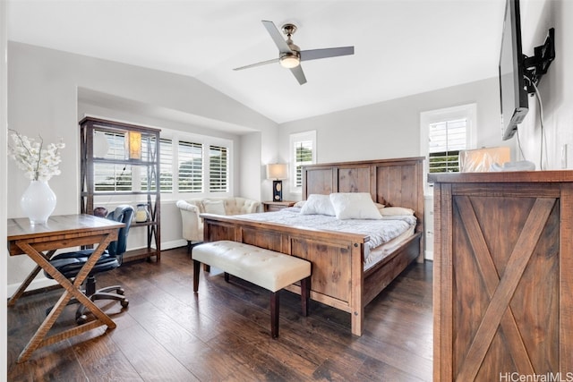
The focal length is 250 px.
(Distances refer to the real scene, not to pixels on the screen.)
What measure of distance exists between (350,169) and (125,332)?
373 centimetres

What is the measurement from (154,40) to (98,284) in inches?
113

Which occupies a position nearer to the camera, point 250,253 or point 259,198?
point 250,253

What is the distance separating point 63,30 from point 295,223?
313cm

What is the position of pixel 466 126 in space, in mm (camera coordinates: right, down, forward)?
(2495, -891, 3457)

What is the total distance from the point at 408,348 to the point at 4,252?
223 centimetres

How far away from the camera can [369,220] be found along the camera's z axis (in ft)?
11.0

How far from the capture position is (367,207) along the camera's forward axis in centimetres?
346

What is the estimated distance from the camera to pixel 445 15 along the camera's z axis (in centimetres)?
246

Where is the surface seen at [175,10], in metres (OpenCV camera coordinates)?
(-1.05, -1.72, 2.37)

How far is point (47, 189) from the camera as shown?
209cm

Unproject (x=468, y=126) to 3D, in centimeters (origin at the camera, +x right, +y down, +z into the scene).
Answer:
(251, -89, 344)

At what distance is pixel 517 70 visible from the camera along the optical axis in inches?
46.5

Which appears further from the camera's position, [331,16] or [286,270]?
[331,16]

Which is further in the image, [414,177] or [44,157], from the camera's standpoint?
[414,177]

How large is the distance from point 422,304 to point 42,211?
3.42 meters

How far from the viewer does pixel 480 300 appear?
3.11 feet

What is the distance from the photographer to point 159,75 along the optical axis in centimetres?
363

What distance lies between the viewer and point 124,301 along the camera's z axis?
7.59 ft

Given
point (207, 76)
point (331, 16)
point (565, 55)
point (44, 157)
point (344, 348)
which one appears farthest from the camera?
point (207, 76)

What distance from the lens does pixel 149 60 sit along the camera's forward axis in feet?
10.8

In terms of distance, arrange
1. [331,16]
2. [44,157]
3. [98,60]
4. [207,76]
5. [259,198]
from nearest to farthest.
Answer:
[44,157] → [331,16] → [98,60] → [207,76] → [259,198]

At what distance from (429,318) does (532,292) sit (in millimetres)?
1512
